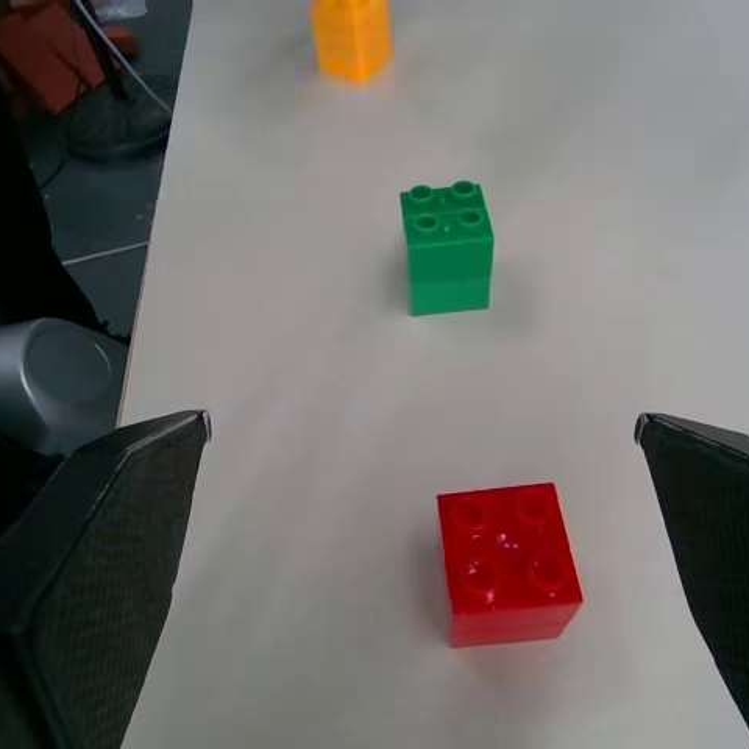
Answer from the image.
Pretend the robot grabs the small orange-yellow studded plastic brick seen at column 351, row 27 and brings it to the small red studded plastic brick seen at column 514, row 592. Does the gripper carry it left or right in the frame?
right
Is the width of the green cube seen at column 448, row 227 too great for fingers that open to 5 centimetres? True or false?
false
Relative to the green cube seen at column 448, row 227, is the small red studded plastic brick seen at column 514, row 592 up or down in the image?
down
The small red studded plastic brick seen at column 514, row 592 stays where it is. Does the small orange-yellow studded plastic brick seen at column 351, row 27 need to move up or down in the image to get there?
down
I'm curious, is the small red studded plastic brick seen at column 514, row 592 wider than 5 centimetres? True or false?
false
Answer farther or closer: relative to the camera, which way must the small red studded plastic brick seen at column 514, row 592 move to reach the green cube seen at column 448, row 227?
farther
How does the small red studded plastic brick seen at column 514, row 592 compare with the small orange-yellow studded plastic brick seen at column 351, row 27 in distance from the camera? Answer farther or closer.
closer
